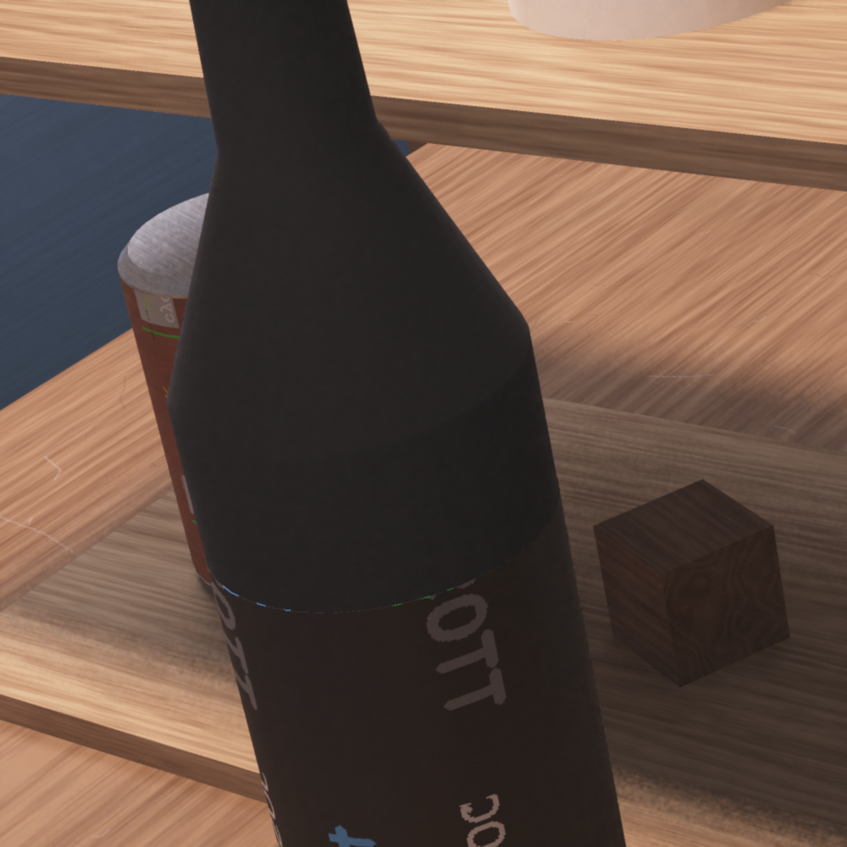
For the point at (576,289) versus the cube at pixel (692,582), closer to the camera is the cube at pixel (692,582).
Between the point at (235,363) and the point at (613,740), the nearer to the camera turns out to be the point at (235,363).
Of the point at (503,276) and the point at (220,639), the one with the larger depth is the point at (503,276).
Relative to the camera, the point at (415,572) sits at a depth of 559 millimetres.
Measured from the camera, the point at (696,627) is 768 millimetres away.
